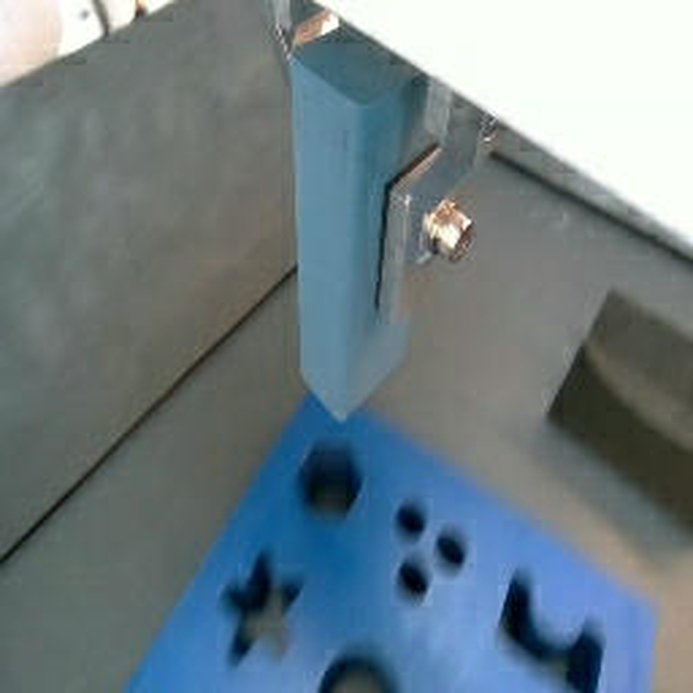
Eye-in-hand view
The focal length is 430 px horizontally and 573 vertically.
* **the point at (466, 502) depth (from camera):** 26.4 centimetres
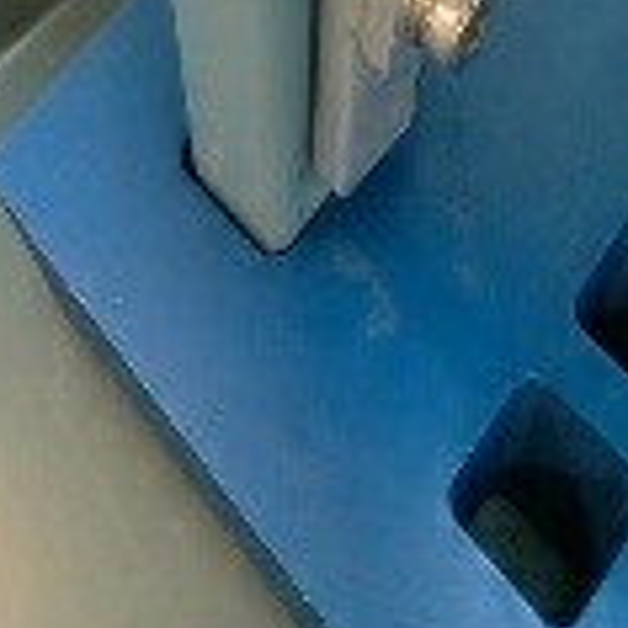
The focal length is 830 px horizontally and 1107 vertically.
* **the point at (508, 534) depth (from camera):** 17.2 centimetres
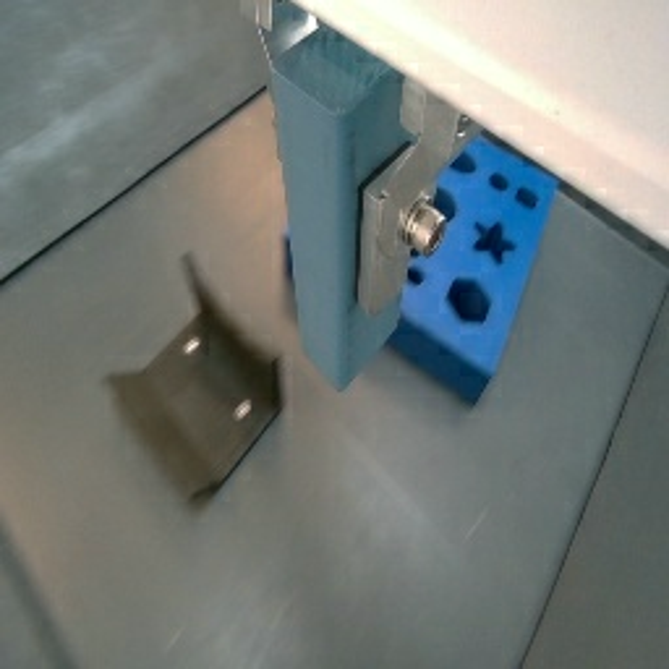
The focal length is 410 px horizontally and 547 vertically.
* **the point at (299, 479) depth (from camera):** 36.7 centimetres
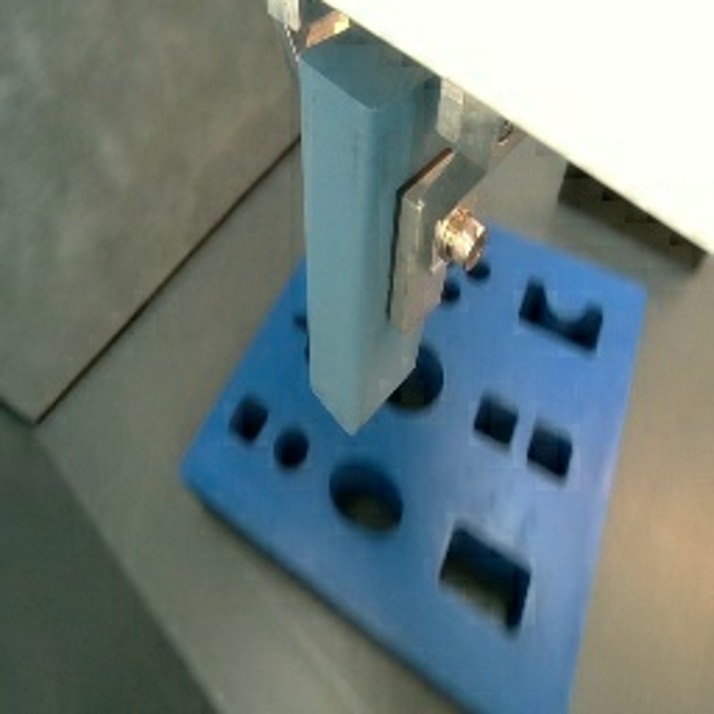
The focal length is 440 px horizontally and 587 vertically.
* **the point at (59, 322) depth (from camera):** 35.4 centimetres
